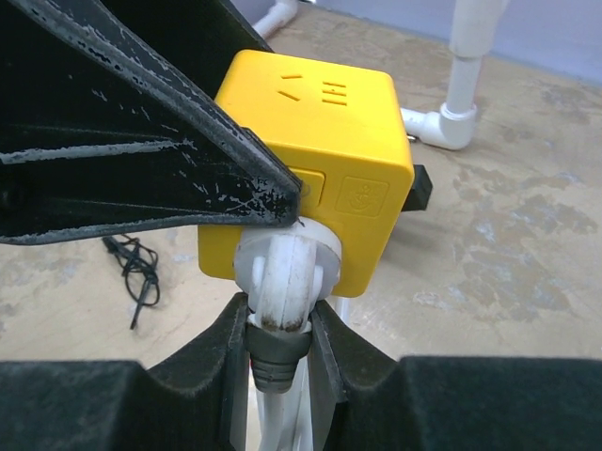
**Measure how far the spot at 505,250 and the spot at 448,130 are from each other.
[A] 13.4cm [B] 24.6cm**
A

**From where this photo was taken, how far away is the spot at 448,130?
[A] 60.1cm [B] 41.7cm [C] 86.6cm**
B

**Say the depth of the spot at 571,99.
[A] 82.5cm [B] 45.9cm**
B

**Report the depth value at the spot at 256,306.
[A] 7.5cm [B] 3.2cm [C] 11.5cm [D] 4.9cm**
C

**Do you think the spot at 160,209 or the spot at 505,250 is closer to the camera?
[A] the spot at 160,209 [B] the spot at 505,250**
A

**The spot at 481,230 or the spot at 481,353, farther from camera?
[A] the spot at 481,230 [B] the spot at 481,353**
A

